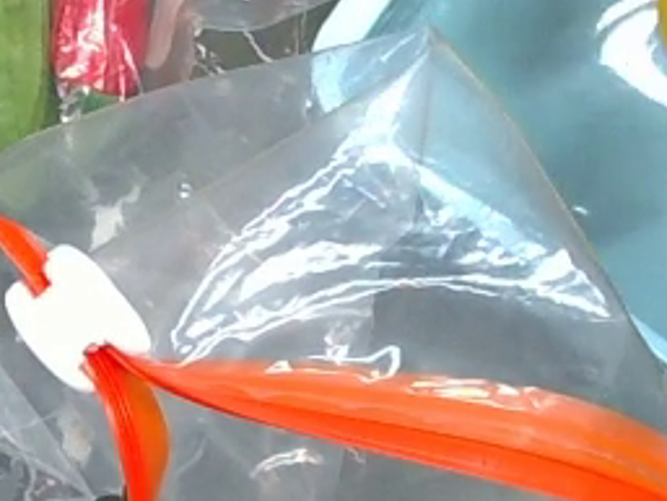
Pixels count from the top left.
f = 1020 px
farthest of the point at (177, 48) and the point at (637, 14): the point at (637, 14)
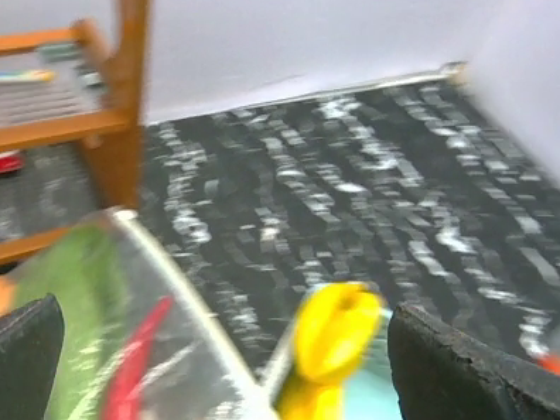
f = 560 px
farthest of the point at (266, 187) and the point at (300, 400): the point at (266, 187)
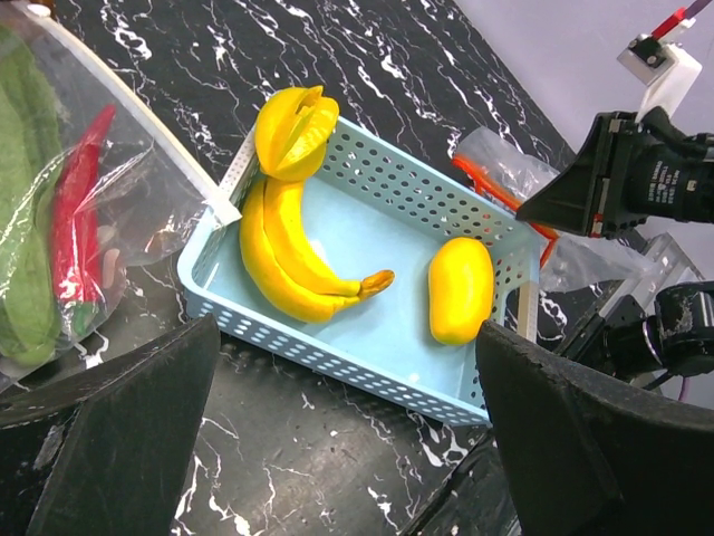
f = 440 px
farthest of the point at (160, 405) and the point at (167, 228): the point at (167, 228)
